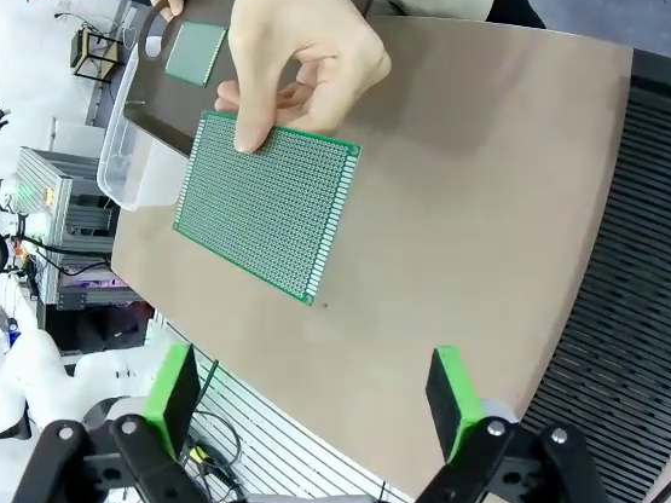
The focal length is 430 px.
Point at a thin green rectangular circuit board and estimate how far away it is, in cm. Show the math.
Pixel: (264, 208)
Edges: (240, 266), (283, 128)
Size in the image = sqrt((283 - 240)^2 + (266 - 128)^2) = 145 px
Physical size ≈ 8.4 cm
Distance from the camera = focal length * physical size / size in the image = 430 * 8.4 / 145 = 24.9 cm
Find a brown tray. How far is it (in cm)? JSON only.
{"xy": [167, 105], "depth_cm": 55.3}
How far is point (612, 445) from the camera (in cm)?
32.6
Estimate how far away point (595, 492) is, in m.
0.065
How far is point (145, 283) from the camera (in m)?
0.876
